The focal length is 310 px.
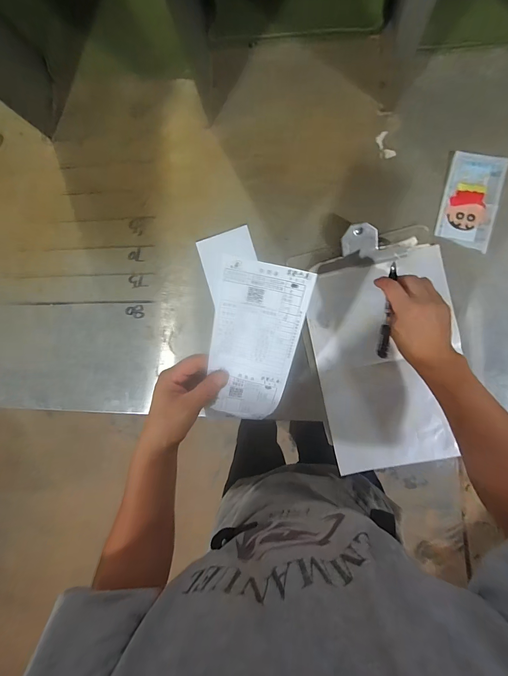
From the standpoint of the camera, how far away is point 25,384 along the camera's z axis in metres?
0.554

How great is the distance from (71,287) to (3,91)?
0.318 m

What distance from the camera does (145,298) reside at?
0.541 m

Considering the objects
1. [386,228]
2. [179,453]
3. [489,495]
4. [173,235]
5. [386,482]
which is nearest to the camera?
[489,495]

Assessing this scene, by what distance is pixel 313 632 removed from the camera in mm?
232

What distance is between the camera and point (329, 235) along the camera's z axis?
49.4 centimetres

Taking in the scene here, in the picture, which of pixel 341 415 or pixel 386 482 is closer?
pixel 341 415

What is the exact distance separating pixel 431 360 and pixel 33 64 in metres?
0.791

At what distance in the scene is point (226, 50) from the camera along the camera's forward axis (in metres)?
0.522

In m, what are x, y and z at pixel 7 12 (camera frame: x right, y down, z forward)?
(-0.389, -0.514, 0.481)

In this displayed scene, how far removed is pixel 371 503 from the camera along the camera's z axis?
52.7 cm

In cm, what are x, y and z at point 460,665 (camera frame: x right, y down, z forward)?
(13.9, 22.0, 20.5)

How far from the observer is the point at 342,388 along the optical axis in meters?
0.499

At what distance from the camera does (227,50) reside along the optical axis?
522mm

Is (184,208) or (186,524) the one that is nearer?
(184,208)

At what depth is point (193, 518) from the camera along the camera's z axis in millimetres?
1236

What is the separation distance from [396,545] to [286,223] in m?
0.486

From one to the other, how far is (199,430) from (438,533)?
1.051m

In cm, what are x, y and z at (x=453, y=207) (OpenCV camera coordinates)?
(31.1, -20.4, 47.5)

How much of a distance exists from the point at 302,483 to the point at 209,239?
0.456 meters

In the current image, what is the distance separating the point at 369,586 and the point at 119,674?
210mm

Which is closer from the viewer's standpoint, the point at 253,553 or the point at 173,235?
the point at 253,553

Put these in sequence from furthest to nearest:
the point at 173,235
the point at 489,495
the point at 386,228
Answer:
1. the point at 173,235
2. the point at 386,228
3. the point at 489,495
